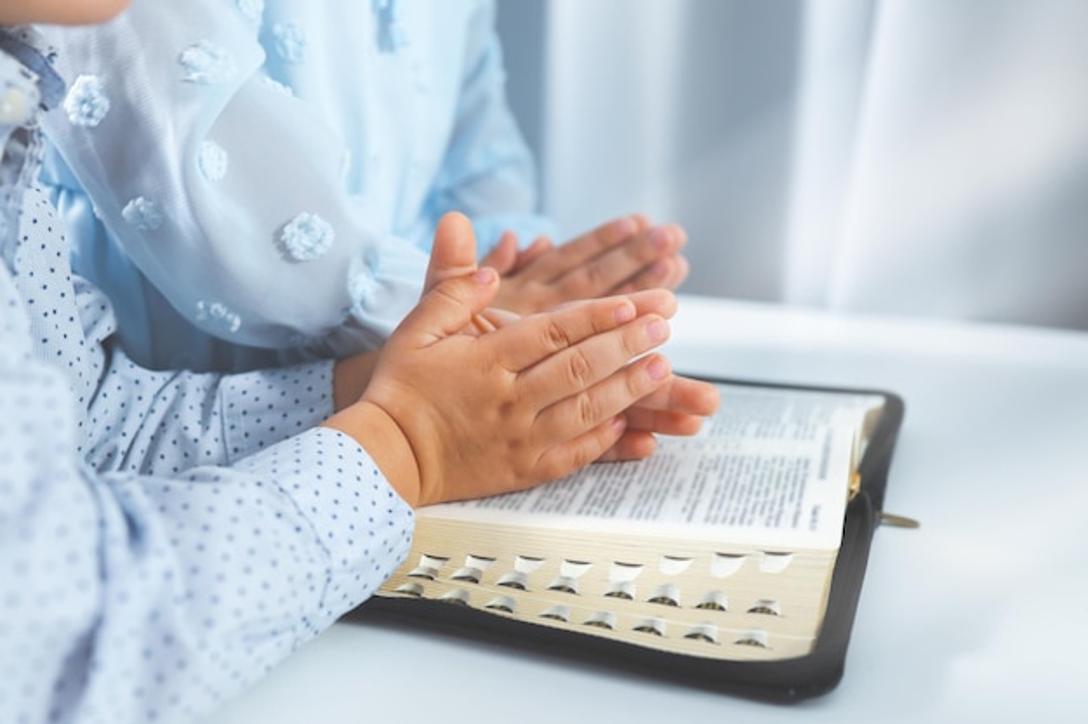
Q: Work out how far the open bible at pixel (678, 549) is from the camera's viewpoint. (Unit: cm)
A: 64.6
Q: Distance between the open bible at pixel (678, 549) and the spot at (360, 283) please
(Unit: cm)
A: 18.6
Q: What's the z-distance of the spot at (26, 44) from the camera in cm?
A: 64.7
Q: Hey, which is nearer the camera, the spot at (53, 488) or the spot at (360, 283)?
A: spot at (53, 488)
